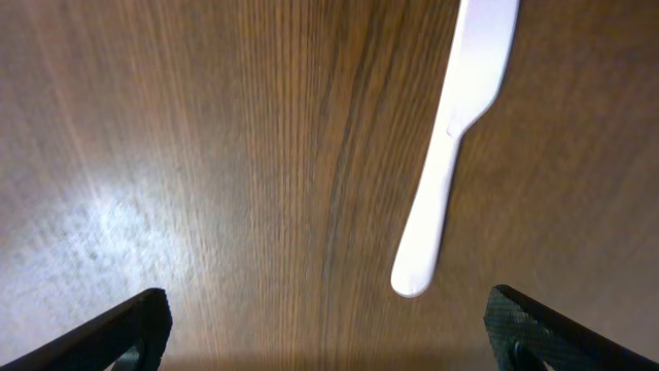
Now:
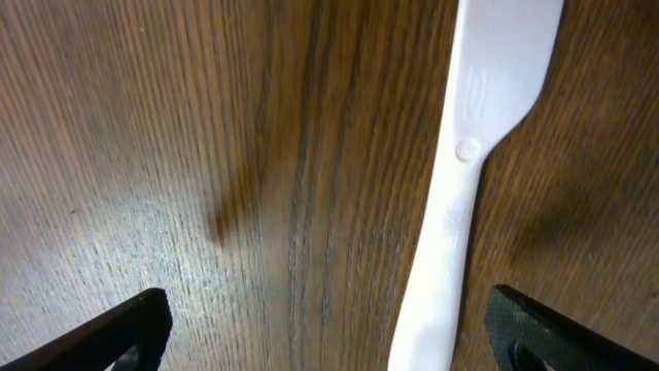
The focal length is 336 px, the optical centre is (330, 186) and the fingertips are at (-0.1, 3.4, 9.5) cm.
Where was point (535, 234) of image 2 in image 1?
[490, 182]
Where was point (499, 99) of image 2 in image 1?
[471, 99]
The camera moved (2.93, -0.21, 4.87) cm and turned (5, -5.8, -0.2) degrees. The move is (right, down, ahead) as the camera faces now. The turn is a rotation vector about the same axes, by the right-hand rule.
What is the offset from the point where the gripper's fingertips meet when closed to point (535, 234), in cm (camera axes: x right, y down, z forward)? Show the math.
In image 1: (490, 182)
Lens distortion: small
Corrected for the turn = (490, 182) rotated by (-5, 5.8, 0.2) degrees = (535, 213)
Disparity in y = 213 - 234 = -21 px
Pixels from centre = 213 - 186 = 27 px
Depth = (focal length * move down - pixels from centre * move ahead) / disparity = (336 * (-0.21) - 27 * 4.87) / (-21) = (-70.56 - 131.49) / (-21) = -202.05 / (-21) = 9.6 cm
Right of the camera = (x - centre x) * depth / focal length = (535 - 330) * 9.6 / 336 = 5.9 cm
Down from the camera = (y - centre y) * depth / focal length = (234 - 186) * 9.6 / 336 = 1.4 cm
From the fingertips = (right, down, depth) - fingertips = (5.9, 1.4, 9.6) - (-0.1, 3.4, 9.5) = (6.0, -2.0, 0.1) cm
Between the fingers? no
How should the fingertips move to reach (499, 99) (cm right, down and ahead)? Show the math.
In image 1: (471, 99)
Lens distortion: small
Corrected for the turn = (471, 99) rotated by (-5, 5.8, 0.2) degrees = (510, 127)
Disparity in y = 127 - 99 = 28 px
Pixels from centre = 127 - 186 = -59 px
Depth = (focal length * move down - pixels from centre * move ahead) / disparity = (336 * (-0.21) - (-59) * 4.87) / 28 = (-70.56 - (-287.33)) / 28 = 216.77 / 28 = 7.7 cm
Right of the camera = (x - centre x) * depth / focal length = (499 - 330) * 7.7 / 336 = 3.9 cm
Down from the camera = (y - centre y) * depth / focal length = (99 - 186) * 7.7 / 336 = -2.0 cm
From the fingertips = (right, down, depth) - fingertips = (3.9, -2.0, 7.7) - (-0.1, 3.4, 9.5) = (4.0, -5.4, -1.8) cm
Between the fingers? no
